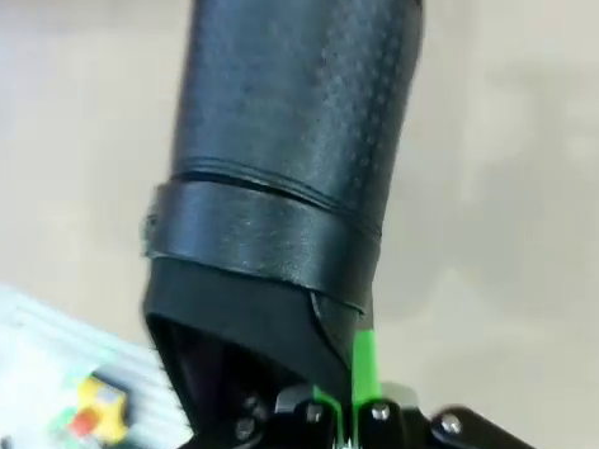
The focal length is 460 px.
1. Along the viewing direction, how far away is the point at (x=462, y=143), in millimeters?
287
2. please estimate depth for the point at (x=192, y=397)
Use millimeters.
134
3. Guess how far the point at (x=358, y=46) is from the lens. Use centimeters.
11.5
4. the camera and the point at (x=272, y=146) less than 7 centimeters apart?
No.
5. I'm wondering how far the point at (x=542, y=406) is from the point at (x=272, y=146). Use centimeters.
32.7
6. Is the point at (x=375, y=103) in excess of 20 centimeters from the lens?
No.
